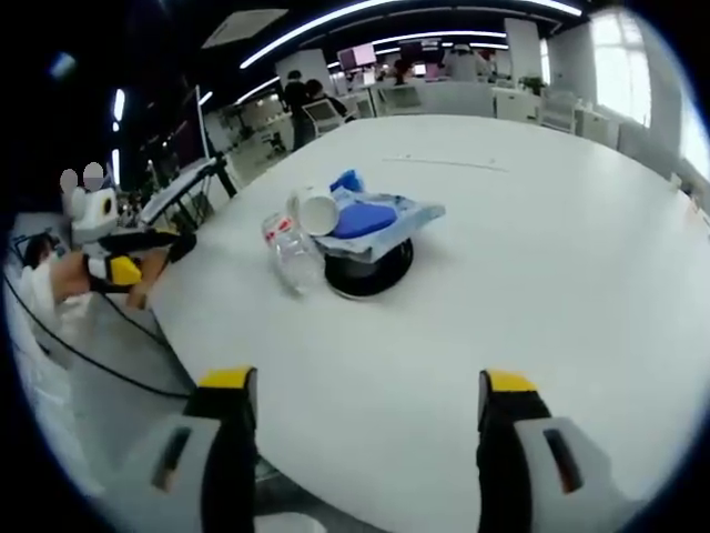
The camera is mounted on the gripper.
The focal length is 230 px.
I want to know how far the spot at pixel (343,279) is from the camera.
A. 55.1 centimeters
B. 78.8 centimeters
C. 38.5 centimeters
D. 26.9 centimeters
D.
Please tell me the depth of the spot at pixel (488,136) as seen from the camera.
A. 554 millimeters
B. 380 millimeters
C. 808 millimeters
A.
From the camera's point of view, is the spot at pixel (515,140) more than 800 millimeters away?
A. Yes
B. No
B.
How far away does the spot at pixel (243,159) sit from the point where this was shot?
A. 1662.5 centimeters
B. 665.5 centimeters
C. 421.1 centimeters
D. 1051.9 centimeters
C.
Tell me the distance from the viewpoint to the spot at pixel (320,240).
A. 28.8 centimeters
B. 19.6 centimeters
A.
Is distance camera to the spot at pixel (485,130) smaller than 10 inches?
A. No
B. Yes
A.
